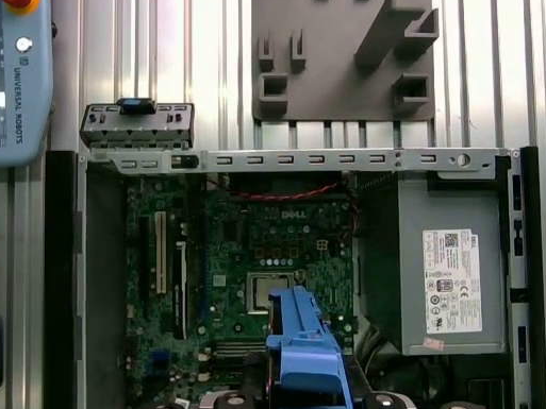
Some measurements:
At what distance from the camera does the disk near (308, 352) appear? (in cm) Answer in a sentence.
From the lens, the disk near (308, 352) is about 13.2 cm away.
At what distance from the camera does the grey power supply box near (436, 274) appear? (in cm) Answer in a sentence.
From the lens, the grey power supply box near (436, 274) is about 31.5 cm away.
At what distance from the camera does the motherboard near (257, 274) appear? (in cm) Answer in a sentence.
From the lens, the motherboard near (257, 274) is about 44.7 cm away.
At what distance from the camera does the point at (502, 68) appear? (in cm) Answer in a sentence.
From the lens, the point at (502, 68) is about 48.5 cm away.
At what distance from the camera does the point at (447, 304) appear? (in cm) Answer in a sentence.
From the lens, the point at (447, 304) is about 31.4 cm away.
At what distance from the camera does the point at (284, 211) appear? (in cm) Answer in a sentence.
From the lens, the point at (284, 211) is about 45.5 cm away.
